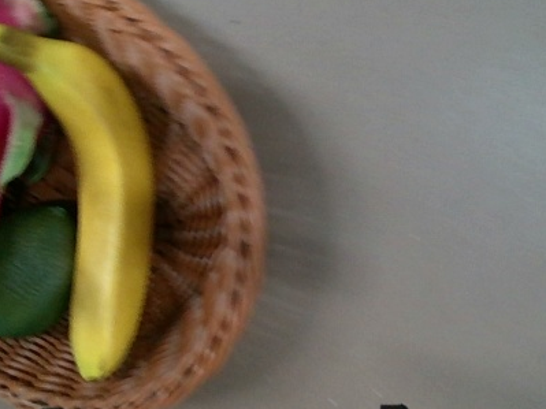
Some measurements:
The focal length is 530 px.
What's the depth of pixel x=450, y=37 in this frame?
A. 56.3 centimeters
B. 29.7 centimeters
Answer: B
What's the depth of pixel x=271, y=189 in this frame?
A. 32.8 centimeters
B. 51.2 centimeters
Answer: A
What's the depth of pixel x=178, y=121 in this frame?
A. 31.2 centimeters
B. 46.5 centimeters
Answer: A
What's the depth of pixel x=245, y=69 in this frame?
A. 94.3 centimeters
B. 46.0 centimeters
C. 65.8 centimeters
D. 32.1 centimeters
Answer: D
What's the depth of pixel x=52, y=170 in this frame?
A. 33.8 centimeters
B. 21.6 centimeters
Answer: A
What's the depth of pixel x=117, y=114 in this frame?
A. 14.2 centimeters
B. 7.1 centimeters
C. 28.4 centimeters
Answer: C
